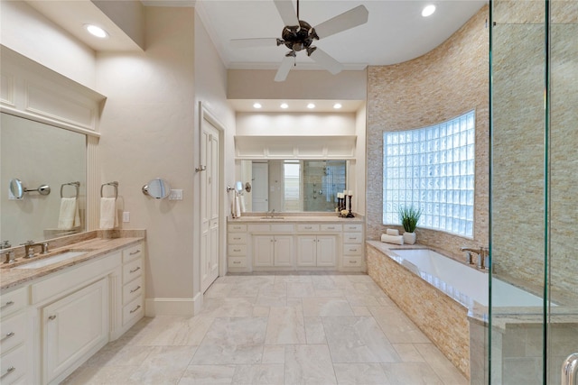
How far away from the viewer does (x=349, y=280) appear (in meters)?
3.67

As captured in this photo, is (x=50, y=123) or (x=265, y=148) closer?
(x=50, y=123)

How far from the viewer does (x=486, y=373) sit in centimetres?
163

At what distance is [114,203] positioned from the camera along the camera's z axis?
8.13 ft

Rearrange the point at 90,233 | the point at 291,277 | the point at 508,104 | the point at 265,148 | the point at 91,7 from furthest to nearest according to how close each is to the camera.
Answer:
the point at 265,148, the point at 291,277, the point at 90,233, the point at 91,7, the point at 508,104

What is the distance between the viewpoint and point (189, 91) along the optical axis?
2586 mm

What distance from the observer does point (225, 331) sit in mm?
2301

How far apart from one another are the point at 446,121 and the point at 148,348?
4.29 metres

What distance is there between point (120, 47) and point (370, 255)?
421 centimetres

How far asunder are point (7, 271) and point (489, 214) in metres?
2.90

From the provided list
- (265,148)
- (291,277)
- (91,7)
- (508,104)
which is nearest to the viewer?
(508,104)

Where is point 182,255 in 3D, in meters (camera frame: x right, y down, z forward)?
(-1.16, 0.69, 2.58)

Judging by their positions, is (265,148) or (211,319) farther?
(265,148)

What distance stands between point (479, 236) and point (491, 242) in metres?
1.93

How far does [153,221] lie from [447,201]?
12.3 ft

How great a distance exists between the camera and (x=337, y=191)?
15.4 ft

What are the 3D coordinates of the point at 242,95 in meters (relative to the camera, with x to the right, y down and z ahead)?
(-0.77, -1.62, 3.93)

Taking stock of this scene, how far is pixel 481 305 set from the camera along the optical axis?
5.85ft

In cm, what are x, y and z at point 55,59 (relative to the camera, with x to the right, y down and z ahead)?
(-206, -117, 209)

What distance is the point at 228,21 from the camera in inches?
112

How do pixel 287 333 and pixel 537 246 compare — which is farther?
pixel 287 333

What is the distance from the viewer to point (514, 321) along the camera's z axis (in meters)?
1.22

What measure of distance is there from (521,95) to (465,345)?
5.68ft
